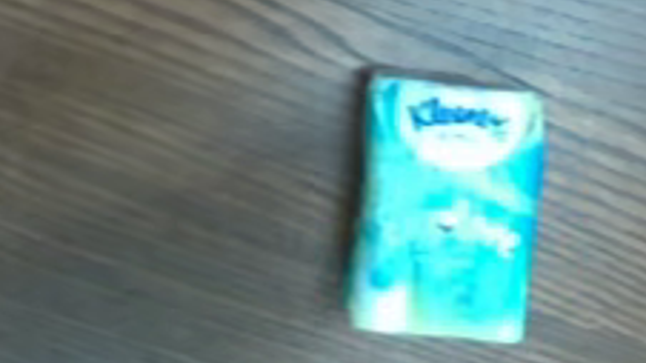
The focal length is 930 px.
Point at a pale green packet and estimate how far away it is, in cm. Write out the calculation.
Pixel: (441, 278)
Edge pixels: (437, 334), (458, 84)
Span in pixels = sqrt((458 - 437)^2 + (334 - 84)^2) = 251 px
Actual span ≈ 7.3 cm
Depth = focal length * actual span / span in pixels = 930 * 7.3 / 251 = 27.0 cm
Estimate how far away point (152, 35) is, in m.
0.283
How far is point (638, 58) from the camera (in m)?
0.303
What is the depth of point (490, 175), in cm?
26.9
